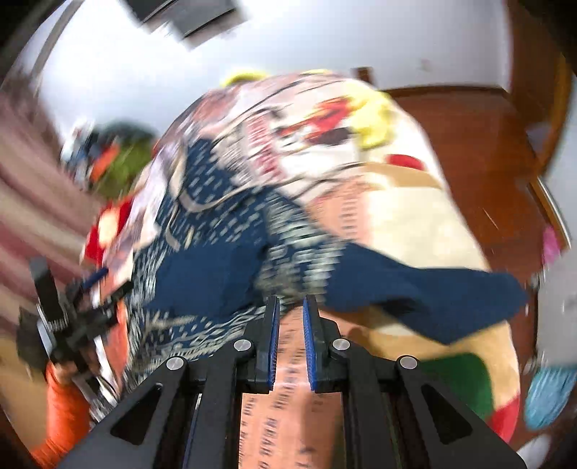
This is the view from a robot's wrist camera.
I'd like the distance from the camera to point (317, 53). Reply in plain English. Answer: From the viewpoint of this photo, point (317, 53) is 102.1 cm away.
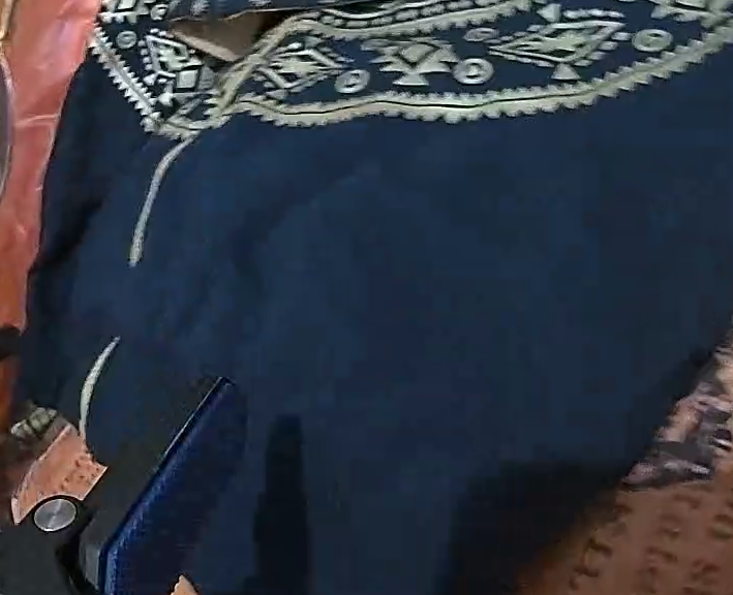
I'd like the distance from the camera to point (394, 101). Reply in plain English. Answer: From the viewpoint of this photo, point (394, 101) is 21.7 cm away.
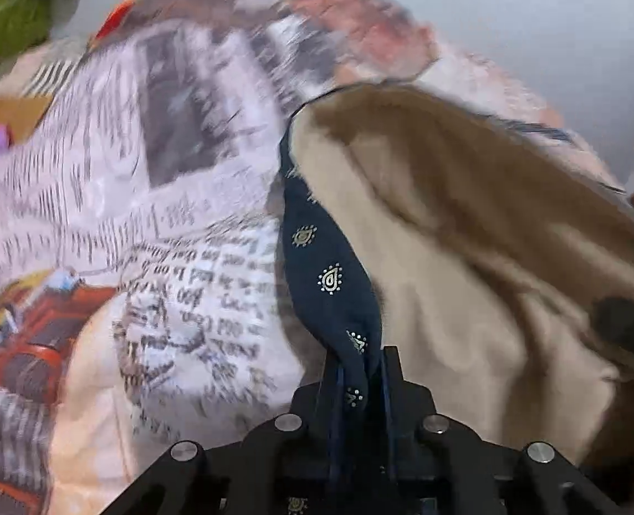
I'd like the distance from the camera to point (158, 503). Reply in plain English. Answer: From the viewpoint of this photo, point (158, 503) is 5.2 cm away.
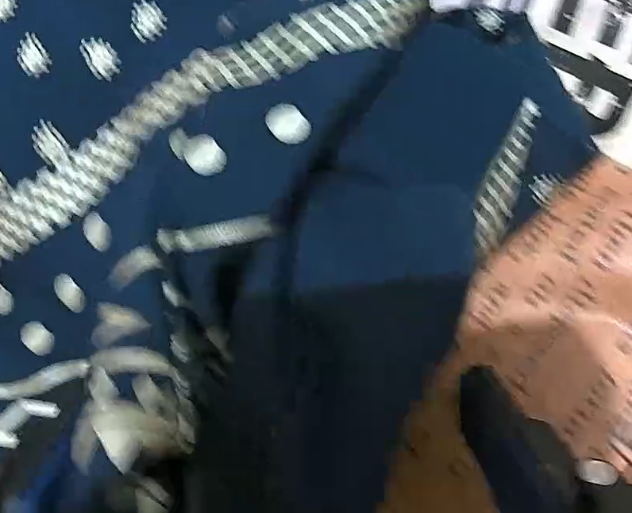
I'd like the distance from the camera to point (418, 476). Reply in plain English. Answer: From the viewpoint of this photo, point (418, 476) is 12.7 cm away.
